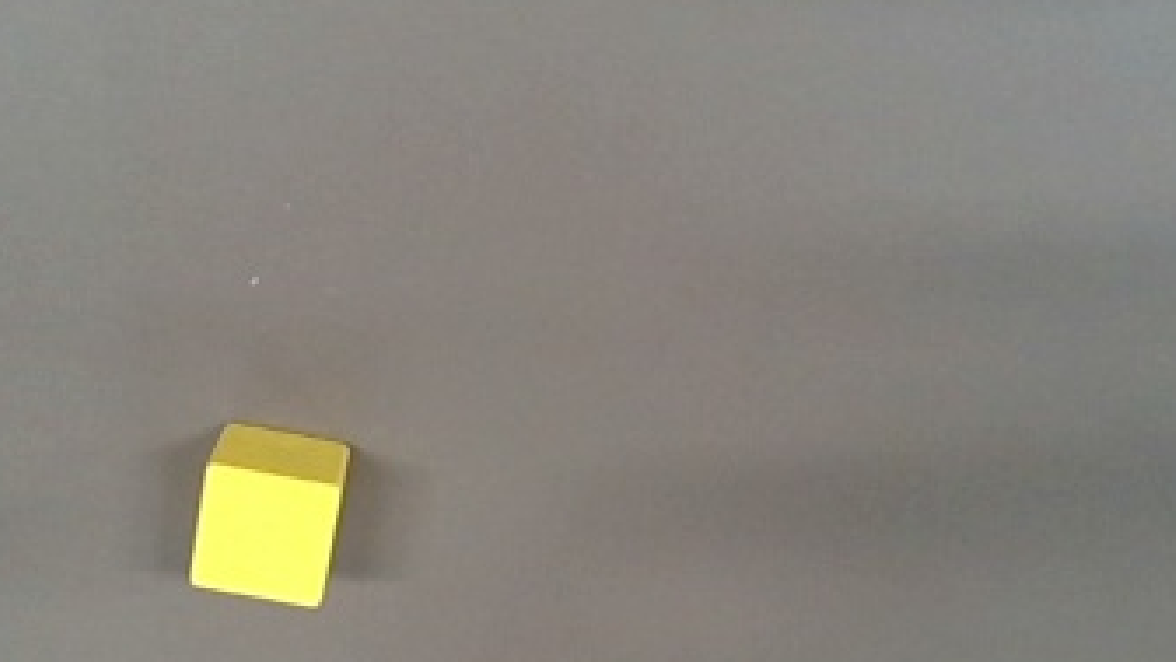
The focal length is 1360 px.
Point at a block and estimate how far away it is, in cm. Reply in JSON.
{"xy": [274, 485], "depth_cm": 48.1}
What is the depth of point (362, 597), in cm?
55.5
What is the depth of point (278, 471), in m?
0.485
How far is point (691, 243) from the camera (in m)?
0.511
